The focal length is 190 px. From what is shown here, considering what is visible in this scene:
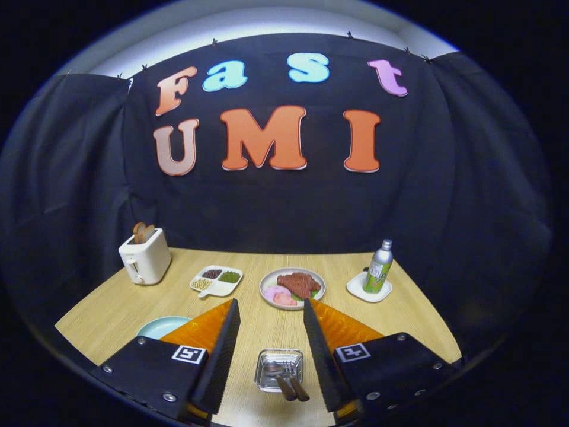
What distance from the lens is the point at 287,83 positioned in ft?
2.157

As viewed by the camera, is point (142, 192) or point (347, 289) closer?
point (347, 289)

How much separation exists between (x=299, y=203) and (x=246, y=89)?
25.01 inches

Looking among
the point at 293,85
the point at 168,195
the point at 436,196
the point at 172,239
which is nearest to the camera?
the point at 293,85

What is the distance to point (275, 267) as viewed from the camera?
727 millimetres

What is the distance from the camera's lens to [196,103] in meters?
0.716

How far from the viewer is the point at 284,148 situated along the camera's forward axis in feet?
2.468

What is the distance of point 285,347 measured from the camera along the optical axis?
0.338 m

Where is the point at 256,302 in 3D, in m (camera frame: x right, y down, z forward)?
(-0.078, 0.298, 0.511)

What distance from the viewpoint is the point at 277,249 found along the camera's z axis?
0.892 meters

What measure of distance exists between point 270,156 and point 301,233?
1.313 feet

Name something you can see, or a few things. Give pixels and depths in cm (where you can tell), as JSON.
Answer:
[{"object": "bottle", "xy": [378, 268], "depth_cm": 48.3}, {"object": "wire cutlery holder", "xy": [279, 369]}, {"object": "pale blue plate", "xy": [163, 325], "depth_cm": 34.8}, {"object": "white toaster", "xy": [144, 256], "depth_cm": 50.6}]

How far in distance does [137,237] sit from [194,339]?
678mm

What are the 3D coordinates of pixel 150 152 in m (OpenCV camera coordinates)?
(-0.712, -0.388, 0.817)

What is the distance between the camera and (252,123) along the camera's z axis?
2.397 feet

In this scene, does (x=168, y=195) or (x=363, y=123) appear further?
(x=168, y=195)

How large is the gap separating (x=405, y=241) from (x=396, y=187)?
31.1cm

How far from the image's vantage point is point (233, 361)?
11.22 inches
